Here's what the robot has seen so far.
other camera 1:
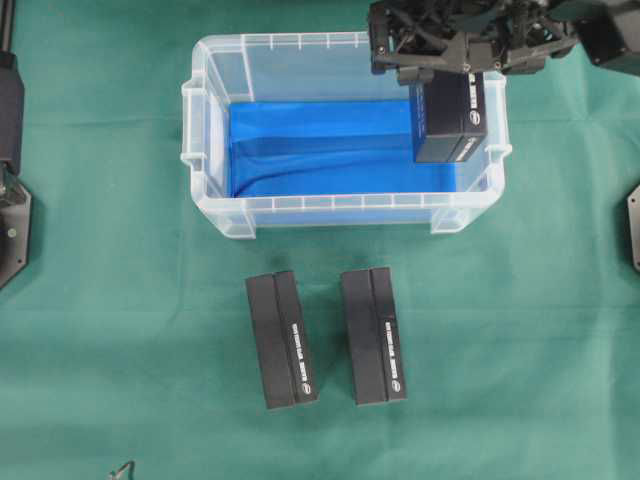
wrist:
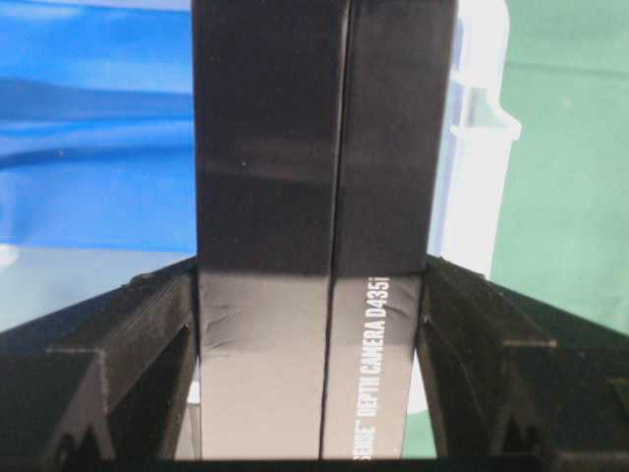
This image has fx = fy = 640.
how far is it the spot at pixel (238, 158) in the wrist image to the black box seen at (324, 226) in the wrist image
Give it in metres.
0.019 m.

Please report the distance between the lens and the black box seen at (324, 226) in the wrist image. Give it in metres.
0.115 m.

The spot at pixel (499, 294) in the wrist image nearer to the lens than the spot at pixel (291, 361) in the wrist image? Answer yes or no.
Yes.

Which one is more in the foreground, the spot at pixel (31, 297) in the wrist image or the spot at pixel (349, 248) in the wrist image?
The spot at pixel (349, 248) in the wrist image.

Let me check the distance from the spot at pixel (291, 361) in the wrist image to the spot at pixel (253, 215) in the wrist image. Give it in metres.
0.031 m.

